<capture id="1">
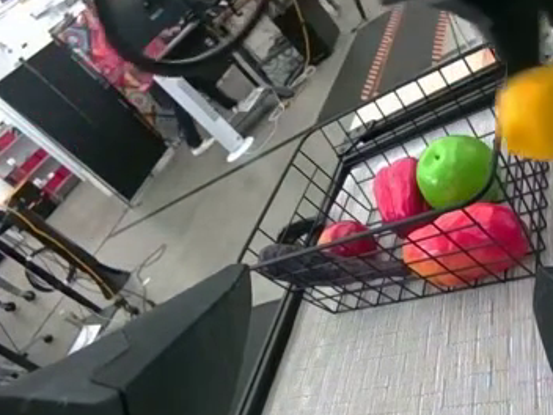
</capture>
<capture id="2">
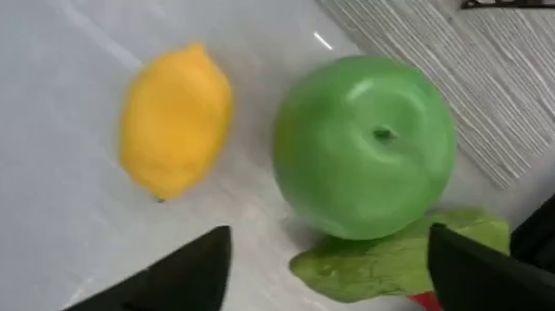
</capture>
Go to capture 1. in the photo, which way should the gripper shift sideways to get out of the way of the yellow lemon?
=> Left.
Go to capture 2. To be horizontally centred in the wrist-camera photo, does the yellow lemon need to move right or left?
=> Right.
